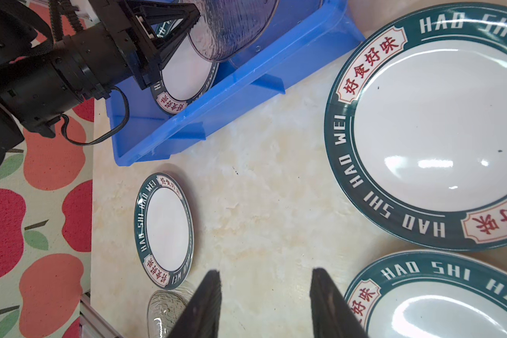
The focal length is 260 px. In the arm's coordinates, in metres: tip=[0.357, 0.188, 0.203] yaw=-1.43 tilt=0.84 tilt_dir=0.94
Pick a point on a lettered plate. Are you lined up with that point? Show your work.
Lettered plate: at (466, 112)
Where the gripper would land if lowered vertically: (382, 209)
Gap right in the picture ≈ 0.063 m
Gap up in the picture ≈ 0.076 m
Picture right, in the arm's axes = (cos(yaw), sin(yaw)) = (cos(-1.43), sin(-1.43)) = (0.140, -0.990)
Picture up, in the arm's axes = (-sin(yaw), cos(yaw)) = (0.990, 0.140)
Move = gap right * picture right + gap up * picture up = 0.063 * (0.140, -0.990) + 0.076 * (0.990, 0.140) = (0.084, -0.052) m
Target = tip + move = (0.357, 0.188) + (0.084, -0.052) = (0.441, 0.136) m
Distance to move = sqrt(0.084^2 + (-0.052)^2) = 0.099 m
Lined up (within 0.02 m)? 0.099 >= 0.02, so no
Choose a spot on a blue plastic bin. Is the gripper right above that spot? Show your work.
Blue plastic bin: at (154, 135)
Where the gripper would land if lowered vertically: (382, 209)
Gap right in the picture ≈ -0.236 m
Gap up in the picture ≈ 0.068 m
Picture right, in the arm's axes = (cos(yaw), sin(yaw)) = (cos(-1.43), sin(-1.43)) = (0.140, -0.990)
Picture up, in the arm's axes = (-sin(yaw), cos(yaw)) = (0.990, 0.140)
Move = gap right * picture right + gap up * picture up = -0.236 * (0.140, -0.990) + 0.068 * (0.990, 0.140) = (0.034, 0.243) m
Target = tip + move = (0.357, 0.188) + (0.034, 0.243) = (0.391, 0.431) m
Distance to move = sqrt(0.034^2 + 0.243^2) = 0.245 m
Lined up (within 0.02 m)? 0.245 >= 0.02, so no
